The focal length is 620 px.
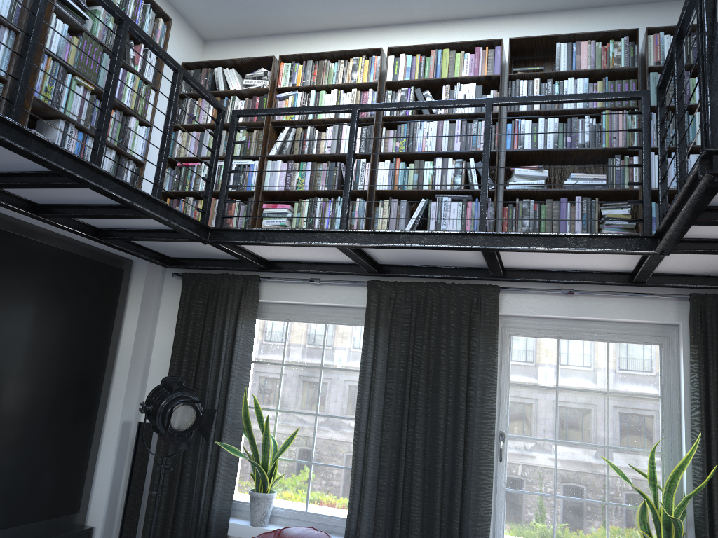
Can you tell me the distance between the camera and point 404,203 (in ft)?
14.4

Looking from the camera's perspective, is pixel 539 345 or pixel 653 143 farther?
pixel 539 345

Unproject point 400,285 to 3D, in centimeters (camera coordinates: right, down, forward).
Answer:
(30, 29, 441)

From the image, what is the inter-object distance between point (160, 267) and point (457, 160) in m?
2.53

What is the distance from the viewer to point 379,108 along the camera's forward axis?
12.7ft

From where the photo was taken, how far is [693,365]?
3.79 metres

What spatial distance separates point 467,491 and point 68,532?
8.88 ft

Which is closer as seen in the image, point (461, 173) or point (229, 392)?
point (461, 173)

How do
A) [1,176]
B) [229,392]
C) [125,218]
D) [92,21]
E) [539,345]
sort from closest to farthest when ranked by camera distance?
[1,176] < [125,218] < [92,21] < [539,345] < [229,392]

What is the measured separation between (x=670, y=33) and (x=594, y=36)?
0.49 metres

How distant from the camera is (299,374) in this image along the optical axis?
4.72 m

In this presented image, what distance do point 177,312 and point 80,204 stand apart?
5.14ft

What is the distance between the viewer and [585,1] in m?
4.57

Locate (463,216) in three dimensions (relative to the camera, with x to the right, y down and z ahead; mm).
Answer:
(712, -187, 4249)

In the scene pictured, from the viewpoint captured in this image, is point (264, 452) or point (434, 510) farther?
point (264, 452)

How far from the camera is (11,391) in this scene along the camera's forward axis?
3819mm

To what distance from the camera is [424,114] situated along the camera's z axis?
4488 millimetres

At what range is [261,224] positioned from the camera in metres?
4.72

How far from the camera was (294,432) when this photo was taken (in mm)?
4519

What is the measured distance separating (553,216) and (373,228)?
123 centimetres

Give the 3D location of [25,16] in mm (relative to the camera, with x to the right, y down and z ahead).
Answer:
(-1799, -1229, 3352)

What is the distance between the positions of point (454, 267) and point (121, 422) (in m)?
2.71

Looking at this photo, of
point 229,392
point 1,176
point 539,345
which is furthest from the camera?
point 229,392
